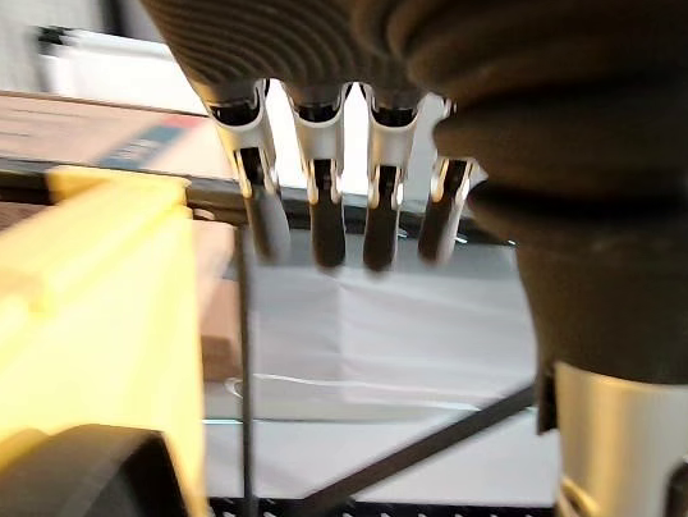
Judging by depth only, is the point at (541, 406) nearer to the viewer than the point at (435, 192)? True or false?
true
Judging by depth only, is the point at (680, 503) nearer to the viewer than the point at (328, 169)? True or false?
true
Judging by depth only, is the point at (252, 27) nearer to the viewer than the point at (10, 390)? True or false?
true
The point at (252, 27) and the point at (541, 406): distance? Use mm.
Roughly 92 mm in a straight line.
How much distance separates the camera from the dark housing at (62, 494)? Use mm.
I'd estimate 152 mm.
